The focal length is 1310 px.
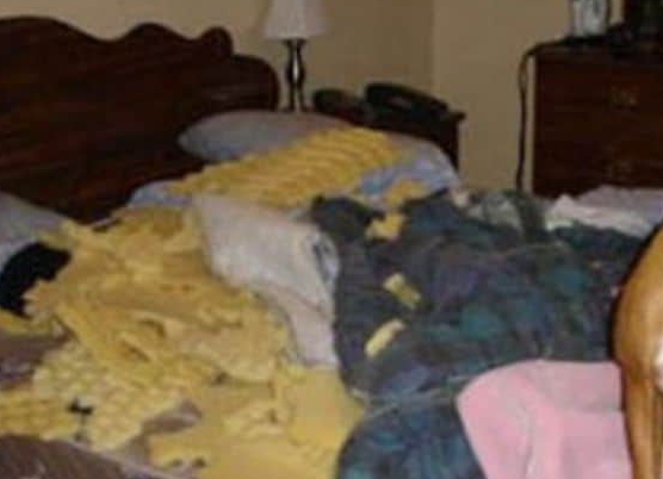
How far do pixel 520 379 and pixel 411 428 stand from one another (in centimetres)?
17

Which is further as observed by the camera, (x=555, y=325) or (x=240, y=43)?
(x=240, y=43)

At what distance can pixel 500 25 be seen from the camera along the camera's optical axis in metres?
4.46

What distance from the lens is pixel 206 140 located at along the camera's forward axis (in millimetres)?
3432

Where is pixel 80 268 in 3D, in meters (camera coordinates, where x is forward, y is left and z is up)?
(2.56, 0.48, -0.06)

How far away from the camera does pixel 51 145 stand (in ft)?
10.7

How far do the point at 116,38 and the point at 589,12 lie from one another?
1520 millimetres

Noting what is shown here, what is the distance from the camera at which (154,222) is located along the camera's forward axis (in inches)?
113

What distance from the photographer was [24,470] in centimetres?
223

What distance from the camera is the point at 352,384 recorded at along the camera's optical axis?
198cm

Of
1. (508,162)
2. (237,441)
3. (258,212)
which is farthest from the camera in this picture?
(508,162)

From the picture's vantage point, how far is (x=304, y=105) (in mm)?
3961

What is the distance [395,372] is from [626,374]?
18.7 inches

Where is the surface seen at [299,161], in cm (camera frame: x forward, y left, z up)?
(298, 7, 17)

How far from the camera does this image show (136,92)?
11.3ft

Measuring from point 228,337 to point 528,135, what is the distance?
247 cm

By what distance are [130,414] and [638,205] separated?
1294mm

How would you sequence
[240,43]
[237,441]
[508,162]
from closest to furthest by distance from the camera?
1. [237,441]
2. [240,43]
3. [508,162]

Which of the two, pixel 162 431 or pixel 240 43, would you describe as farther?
pixel 240 43

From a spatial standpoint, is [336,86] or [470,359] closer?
[470,359]

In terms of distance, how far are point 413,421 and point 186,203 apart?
4.25 ft

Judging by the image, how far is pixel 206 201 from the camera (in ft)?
8.51

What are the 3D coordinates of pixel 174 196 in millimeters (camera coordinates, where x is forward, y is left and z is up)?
(3063, 357, 98)
